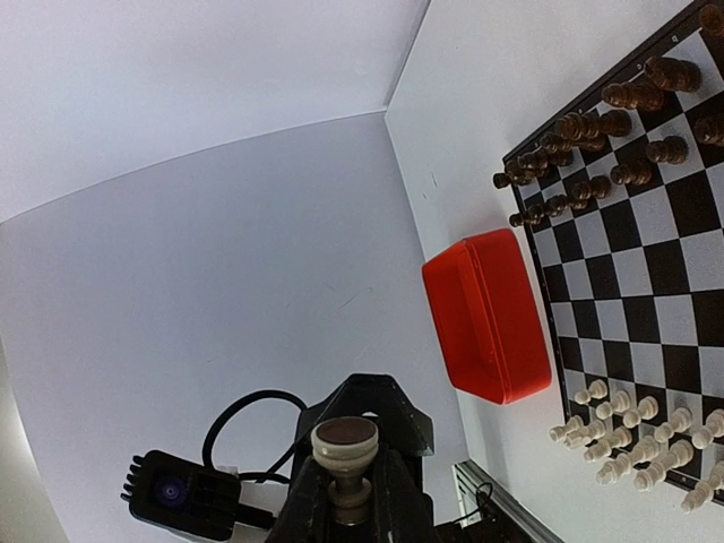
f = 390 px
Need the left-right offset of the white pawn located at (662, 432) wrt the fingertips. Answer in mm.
I'd say 190mm to the right.
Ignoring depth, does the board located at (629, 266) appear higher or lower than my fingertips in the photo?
In the photo, the board located at (629, 266) appears higher than the fingertips.
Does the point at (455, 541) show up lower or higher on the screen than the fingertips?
In the photo, the point at (455, 541) appears lower than the fingertips.
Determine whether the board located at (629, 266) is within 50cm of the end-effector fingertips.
Yes.
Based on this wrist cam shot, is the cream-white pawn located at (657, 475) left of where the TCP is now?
No.
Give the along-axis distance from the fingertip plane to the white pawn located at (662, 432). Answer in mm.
Approximately 48mm.
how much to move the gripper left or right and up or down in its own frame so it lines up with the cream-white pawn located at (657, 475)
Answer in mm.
It's 187mm to the right and 97mm down.
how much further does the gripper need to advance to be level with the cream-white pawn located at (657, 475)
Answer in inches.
1.2in along the approach axis.
